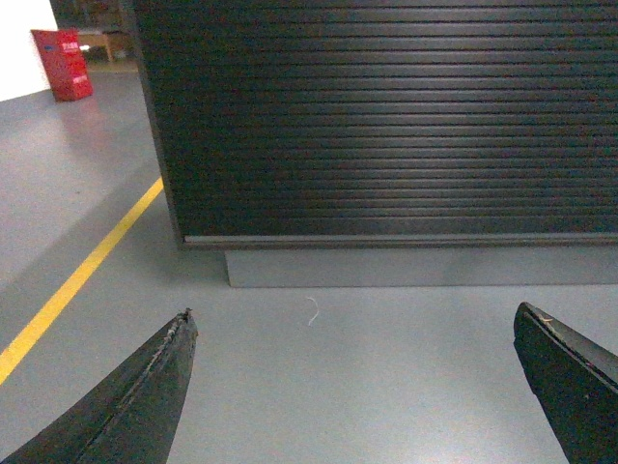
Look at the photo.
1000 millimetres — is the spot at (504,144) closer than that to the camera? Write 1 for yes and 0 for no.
1
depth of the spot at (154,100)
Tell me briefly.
Somewhere near 718 millimetres.
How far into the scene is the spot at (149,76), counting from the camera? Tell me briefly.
Depth: 697 millimetres.
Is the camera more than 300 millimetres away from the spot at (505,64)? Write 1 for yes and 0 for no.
1
